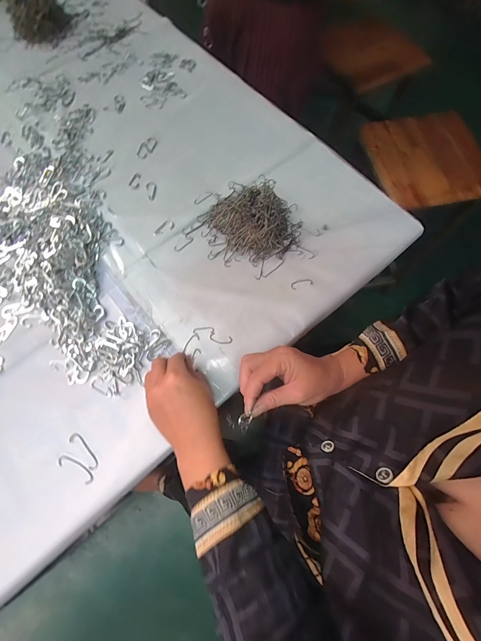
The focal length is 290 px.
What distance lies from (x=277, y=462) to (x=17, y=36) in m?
1.04

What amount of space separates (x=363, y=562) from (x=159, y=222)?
50.1cm

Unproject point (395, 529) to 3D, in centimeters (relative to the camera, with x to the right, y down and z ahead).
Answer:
(11.2, 15.0, 20.6)

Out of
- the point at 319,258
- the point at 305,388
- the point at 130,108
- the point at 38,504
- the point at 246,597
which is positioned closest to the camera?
the point at 246,597

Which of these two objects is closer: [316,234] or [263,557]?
[263,557]

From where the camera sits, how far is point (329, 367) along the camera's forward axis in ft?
1.06

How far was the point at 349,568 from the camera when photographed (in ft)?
0.72

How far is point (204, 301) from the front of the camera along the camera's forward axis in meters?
0.44

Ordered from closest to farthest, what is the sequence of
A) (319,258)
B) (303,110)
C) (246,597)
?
(246,597) → (319,258) → (303,110)

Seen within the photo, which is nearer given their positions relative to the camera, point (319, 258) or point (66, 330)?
point (66, 330)

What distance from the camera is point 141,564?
1092 mm

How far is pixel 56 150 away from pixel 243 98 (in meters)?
0.38

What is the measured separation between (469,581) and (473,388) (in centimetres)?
11.2

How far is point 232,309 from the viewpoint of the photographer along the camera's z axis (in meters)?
0.44

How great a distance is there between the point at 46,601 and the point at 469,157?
1.94 m

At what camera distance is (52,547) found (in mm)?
337

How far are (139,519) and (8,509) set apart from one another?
3.062 ft

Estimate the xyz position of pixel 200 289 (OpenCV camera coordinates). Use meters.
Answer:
(-0.063, -0.049, 0.451)

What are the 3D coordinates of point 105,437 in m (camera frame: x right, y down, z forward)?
(-0.181, 0.157, 0.383)

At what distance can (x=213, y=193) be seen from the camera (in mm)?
502

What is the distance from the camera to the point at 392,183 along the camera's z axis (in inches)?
28.79

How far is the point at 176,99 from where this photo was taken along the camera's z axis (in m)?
0.58
